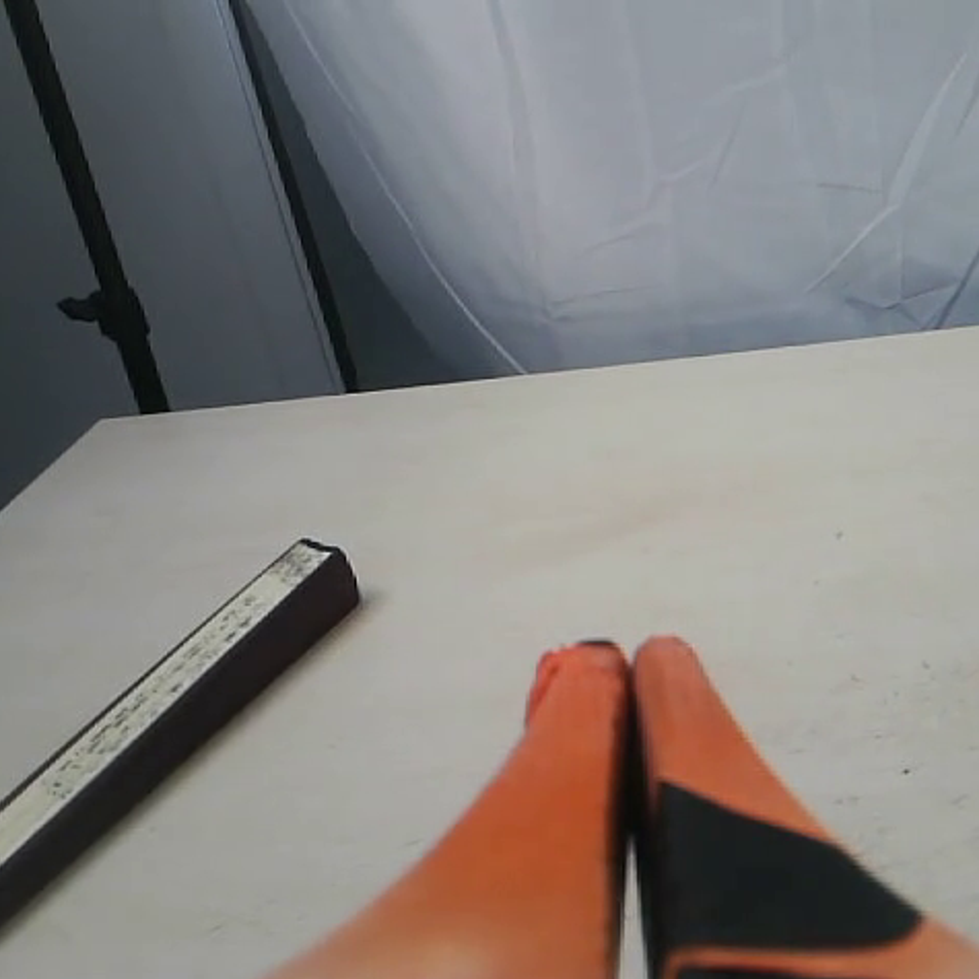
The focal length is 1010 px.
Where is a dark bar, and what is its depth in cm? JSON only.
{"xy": [149, 722], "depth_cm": 37.8}
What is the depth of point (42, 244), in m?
0.923
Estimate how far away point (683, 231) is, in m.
0.685
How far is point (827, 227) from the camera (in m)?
0.683
